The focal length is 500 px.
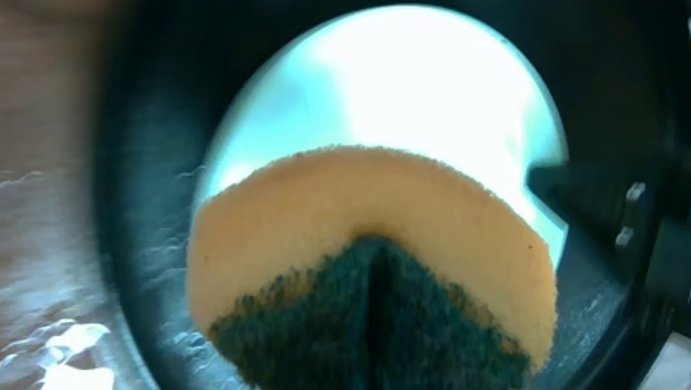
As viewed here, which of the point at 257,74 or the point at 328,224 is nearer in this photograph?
the point at 328,224

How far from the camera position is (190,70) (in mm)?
198

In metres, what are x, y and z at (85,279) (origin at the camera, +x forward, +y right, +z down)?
(0.201, -0.102, 0.033)

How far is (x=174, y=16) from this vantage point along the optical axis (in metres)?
0.194

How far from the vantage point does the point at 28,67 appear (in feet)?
0.595

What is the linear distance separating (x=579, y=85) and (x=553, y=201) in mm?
73

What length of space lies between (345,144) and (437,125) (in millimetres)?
51

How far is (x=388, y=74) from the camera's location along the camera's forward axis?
0.766 ft

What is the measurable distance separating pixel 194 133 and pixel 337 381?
153 mm

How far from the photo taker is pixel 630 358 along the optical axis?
31.5 cm

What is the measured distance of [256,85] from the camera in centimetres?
21.0

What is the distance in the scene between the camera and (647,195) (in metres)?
0.212

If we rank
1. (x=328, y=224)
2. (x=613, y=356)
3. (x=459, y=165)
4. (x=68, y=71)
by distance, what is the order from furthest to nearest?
(x=613, y=356) → (x=459, y=165) → (x=68, y=71) → (x=328, y=224)

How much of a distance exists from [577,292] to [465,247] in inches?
10.00

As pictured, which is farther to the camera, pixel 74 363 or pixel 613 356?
pixel 613 356

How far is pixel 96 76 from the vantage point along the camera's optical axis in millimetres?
190

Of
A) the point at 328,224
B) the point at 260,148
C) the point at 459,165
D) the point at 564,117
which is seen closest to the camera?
the point at 328,224

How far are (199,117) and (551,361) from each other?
24.5cm

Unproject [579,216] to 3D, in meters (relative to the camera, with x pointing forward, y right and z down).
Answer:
(0.244, 0.115, 0.010)

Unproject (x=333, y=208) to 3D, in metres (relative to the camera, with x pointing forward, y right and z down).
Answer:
(0.084, -0.002, 0.002)

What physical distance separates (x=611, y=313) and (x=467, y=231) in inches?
11.14

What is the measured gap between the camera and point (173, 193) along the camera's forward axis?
0.667 feet

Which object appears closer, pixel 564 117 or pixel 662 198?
pixel 662 198
